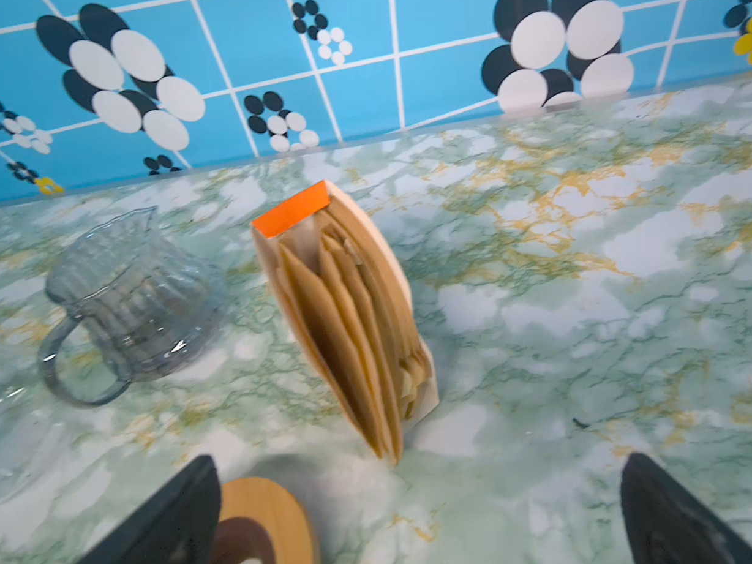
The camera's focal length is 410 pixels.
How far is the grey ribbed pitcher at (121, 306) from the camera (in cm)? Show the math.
Actual span ≈ 12.2 cm
Endpoints: (87, 232), (155, 378)
Span in pixels = √((155 - 87)² + (378 - 232)²) = 161 px
Depth = focal length · actual span / span in pixels = 410 · 12.2 / 161 = 31.1 cm
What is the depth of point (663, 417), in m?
0.241
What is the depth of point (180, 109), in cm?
51.3
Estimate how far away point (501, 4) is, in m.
0.413
